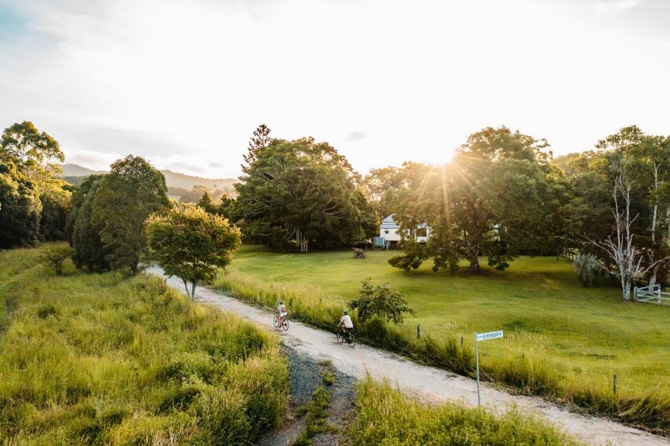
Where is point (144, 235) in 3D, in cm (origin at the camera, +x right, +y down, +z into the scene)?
(-1601, 108, 3166)

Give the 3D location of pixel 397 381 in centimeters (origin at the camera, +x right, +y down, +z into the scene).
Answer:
(189, 480, 1146)

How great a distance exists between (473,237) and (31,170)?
83101mm

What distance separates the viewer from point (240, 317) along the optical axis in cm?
1916

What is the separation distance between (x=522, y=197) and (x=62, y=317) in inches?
1236

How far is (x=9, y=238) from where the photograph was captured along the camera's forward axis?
5162cm

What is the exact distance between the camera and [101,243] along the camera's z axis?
35.1m

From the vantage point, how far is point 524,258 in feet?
161

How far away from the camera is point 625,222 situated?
28.2m

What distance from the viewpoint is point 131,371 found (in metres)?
12.2

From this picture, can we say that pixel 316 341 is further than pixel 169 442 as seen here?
Yes

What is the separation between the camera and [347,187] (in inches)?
2466

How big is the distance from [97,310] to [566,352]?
77.3 feet

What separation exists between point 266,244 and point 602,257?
53898 mm

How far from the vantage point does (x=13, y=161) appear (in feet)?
230

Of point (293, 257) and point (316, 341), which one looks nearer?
point (316, 341)

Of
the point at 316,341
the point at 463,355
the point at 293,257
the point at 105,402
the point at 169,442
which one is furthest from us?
the point at 293,257

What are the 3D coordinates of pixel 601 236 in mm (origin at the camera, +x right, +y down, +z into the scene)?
(21726, 1114, 30719)

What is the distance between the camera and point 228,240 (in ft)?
76.0

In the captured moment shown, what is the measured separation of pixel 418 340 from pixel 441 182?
70.3 ft

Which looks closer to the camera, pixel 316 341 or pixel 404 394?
pixel 404 394

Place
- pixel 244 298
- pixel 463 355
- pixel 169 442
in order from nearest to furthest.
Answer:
pixel 169 442 < pixel 463 355 < pixel 244 298

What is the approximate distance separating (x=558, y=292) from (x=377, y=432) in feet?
83.4
